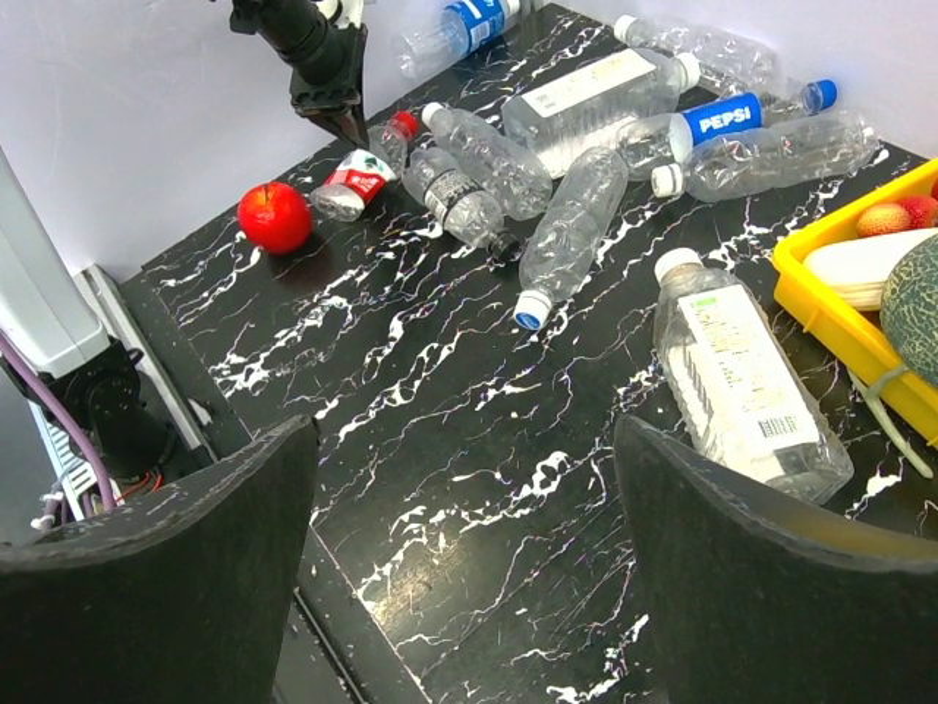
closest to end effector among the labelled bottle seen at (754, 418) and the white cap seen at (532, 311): the labelled bottle
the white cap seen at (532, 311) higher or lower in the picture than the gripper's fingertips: higher
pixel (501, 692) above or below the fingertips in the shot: below
